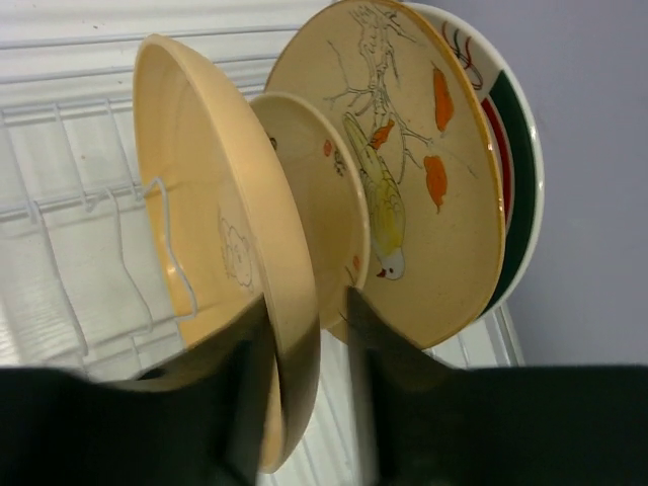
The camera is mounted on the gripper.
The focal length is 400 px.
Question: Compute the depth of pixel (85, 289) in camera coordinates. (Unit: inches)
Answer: About 11in.

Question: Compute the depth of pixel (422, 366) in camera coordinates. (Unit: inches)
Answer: About 3in.

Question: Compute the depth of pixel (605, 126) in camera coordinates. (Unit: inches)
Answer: About 13in.

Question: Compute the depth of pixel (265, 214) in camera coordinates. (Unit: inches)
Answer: About 5in.

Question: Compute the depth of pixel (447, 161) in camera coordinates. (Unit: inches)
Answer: About 8in.

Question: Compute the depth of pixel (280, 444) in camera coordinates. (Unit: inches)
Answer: About 5in.

